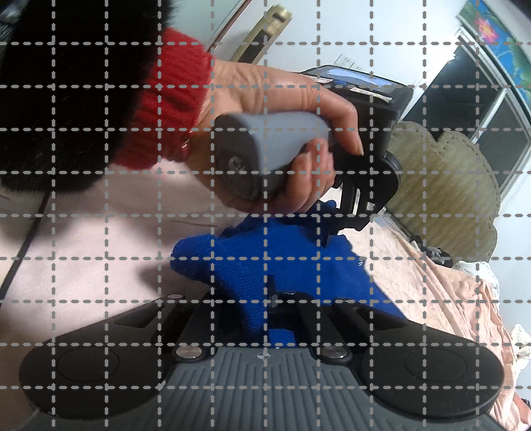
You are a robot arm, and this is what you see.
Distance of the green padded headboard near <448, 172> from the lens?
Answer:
121.0 cm
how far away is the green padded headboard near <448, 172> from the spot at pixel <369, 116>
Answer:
154.0 cm
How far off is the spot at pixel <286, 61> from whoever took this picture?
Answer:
120.9 cm
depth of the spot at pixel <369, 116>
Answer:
15.3 cm
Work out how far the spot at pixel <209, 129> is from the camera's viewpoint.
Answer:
10.8 cm
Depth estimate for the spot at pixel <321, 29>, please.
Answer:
109.3 cm
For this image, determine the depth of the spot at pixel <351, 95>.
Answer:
15.2 cm
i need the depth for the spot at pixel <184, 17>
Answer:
82.4 cm
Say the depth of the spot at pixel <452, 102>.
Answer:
111.9 cm
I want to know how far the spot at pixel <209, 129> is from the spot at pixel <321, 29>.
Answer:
151.3 cm
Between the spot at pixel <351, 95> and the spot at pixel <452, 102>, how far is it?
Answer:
168.8 cm
